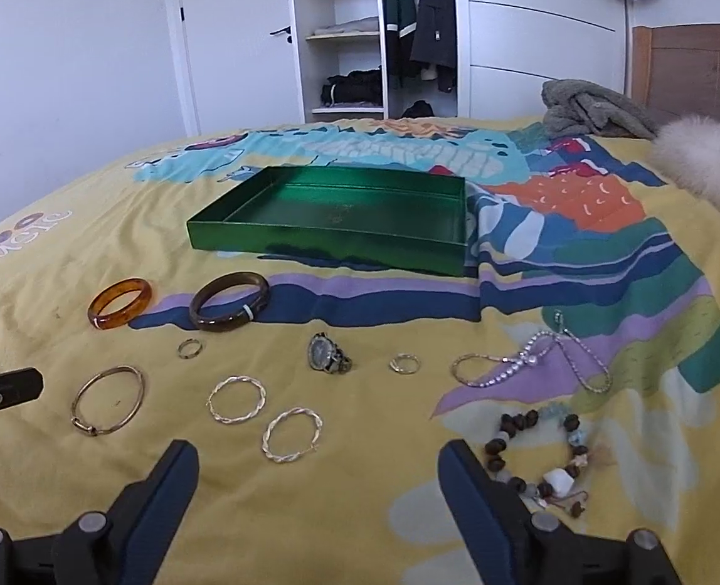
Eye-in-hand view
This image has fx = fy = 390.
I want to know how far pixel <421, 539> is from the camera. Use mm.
roughly 154 mm
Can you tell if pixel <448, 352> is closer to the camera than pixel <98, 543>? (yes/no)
no
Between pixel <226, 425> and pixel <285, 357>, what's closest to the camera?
pixel <226, 425>
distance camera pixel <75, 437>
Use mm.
roughly 204 mm
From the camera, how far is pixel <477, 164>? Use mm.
roughly 663 mm
